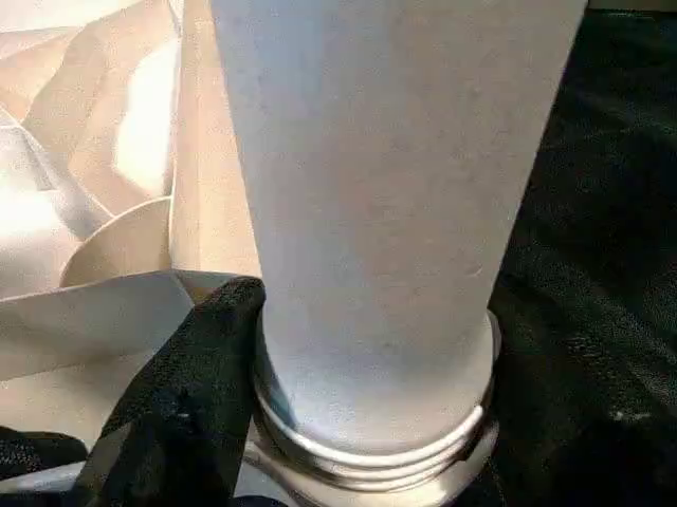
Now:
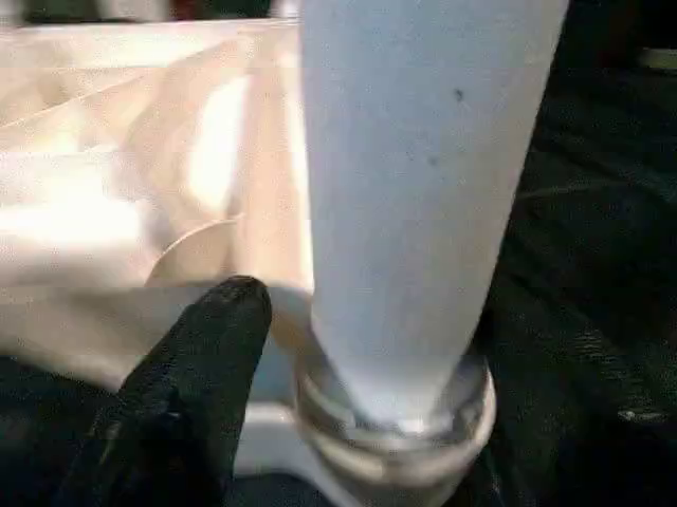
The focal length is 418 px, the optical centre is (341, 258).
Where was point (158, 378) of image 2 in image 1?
on the gripper
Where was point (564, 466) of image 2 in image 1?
on the gripper
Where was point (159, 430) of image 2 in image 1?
on the gripper
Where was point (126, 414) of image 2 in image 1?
on the gripper
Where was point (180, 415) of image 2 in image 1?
on the gripper
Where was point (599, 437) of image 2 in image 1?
on the gripper
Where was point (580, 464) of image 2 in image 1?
on the gripper
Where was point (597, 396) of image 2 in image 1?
on the gripper
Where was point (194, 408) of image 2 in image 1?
on the gripper
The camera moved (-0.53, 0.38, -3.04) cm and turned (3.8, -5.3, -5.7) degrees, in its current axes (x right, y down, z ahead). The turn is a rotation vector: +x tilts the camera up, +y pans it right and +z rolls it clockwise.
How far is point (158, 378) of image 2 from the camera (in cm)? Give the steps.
Match in image 1: it moves with the camera, so can't triangulate
Depth by eye ≈ 6.9 cm
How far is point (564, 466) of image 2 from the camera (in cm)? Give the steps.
Match in image 1: it moves with the camera, so can't triangulate
Depth by eye ≈ 6.5 cm
